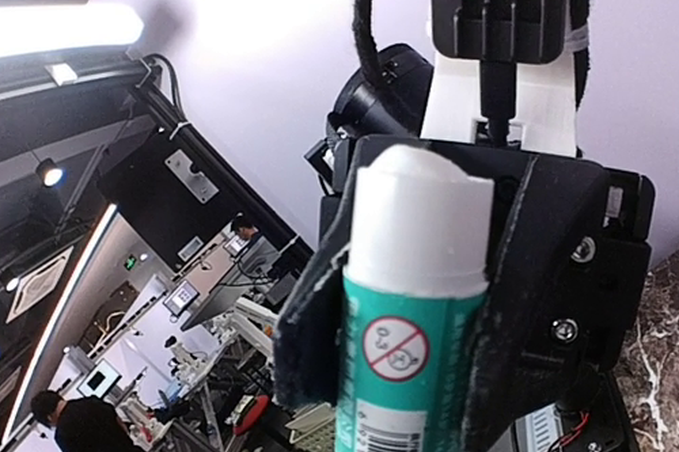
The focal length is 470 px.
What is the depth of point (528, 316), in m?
0.07
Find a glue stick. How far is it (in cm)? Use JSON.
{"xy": [414, 278], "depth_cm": 6.5}
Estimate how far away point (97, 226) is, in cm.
435.0
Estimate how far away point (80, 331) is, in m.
4.00
